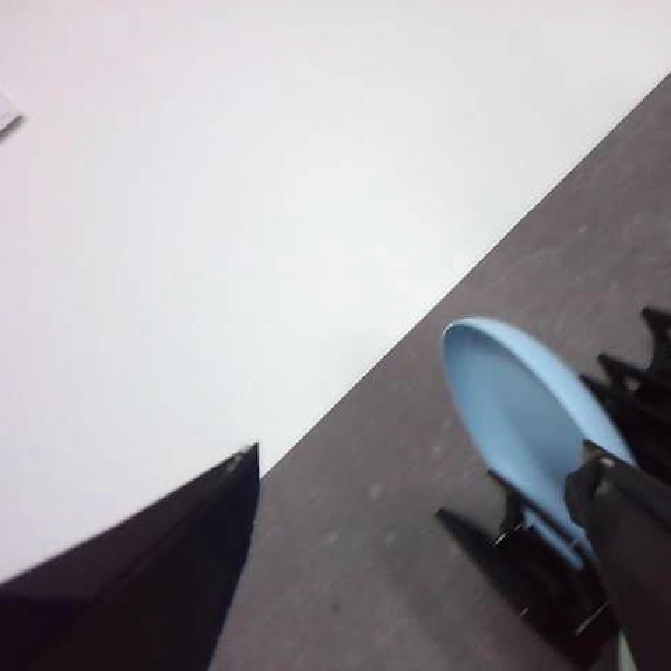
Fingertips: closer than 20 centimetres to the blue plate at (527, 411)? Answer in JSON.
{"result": false}

